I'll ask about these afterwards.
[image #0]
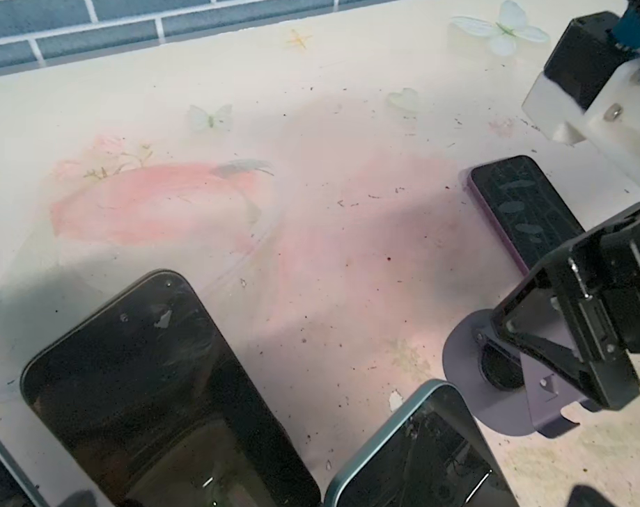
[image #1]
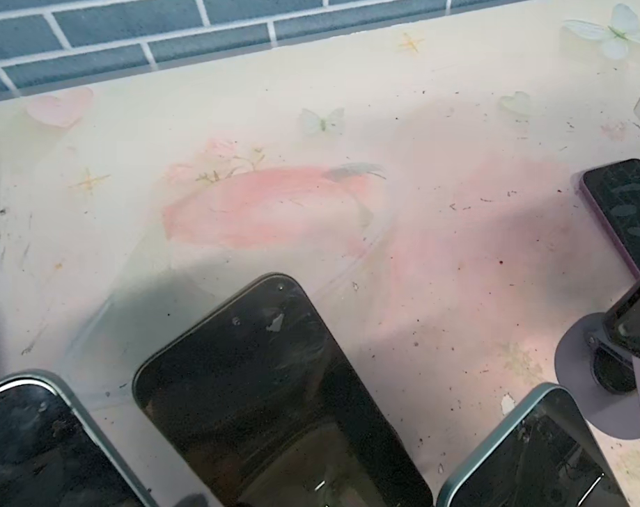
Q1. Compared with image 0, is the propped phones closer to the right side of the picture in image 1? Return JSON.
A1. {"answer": "yes"}

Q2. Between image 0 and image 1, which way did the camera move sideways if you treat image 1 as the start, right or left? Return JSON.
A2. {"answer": "right"}

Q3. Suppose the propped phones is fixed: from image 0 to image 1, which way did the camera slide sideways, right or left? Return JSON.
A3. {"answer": "left"}

